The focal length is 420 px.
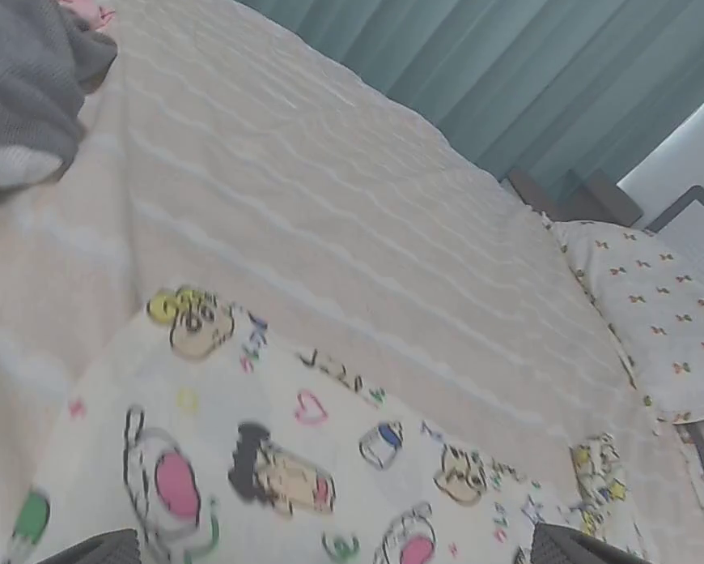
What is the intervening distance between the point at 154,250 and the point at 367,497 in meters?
0.193

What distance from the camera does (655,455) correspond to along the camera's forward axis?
54.2cm

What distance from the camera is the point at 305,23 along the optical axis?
1.204 meters

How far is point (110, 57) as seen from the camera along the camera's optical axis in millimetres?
337

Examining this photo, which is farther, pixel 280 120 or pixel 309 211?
pixel 280 120

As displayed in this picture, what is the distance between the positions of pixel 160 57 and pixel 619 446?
763 mm

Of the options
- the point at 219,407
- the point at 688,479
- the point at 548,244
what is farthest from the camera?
the point at 548,244

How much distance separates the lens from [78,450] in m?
0.135

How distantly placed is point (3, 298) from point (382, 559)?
23.3 cm

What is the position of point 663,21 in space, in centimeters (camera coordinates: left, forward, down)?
(-104.7, 111.3, -90.1)

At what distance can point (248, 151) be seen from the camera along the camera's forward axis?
0.409 meters

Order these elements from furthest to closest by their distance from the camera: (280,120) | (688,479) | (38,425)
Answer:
(688,479), (280,120), (38,425)

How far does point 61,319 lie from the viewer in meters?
0.174

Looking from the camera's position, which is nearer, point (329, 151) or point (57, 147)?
point (57, 147)

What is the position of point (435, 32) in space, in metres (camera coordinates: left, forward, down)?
(-0.265, 1.225, -0.786)

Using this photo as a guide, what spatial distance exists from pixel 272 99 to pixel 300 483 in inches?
20.38

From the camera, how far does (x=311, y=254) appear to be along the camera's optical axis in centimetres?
34.7

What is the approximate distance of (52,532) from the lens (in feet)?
0.367

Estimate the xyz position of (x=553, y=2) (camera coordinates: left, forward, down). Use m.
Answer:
(-0.636, 1.138, -0.890)

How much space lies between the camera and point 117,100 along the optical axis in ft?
1.020

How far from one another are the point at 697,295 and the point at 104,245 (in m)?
1.231

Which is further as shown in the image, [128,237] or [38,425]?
[128,237]

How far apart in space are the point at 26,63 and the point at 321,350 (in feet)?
0.845
